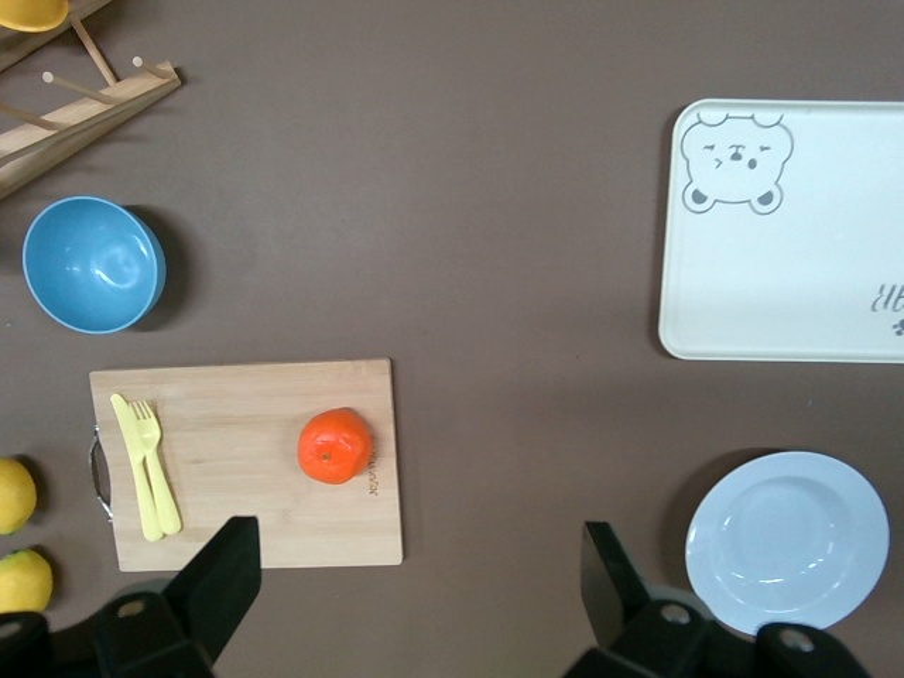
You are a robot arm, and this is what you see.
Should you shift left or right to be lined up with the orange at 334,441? left
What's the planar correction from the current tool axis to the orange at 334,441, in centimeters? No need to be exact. left: 11; down: 7
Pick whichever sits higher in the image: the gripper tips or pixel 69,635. the gripper tips
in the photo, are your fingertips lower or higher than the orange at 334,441 lower
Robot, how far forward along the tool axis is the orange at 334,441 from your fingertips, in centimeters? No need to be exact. 37
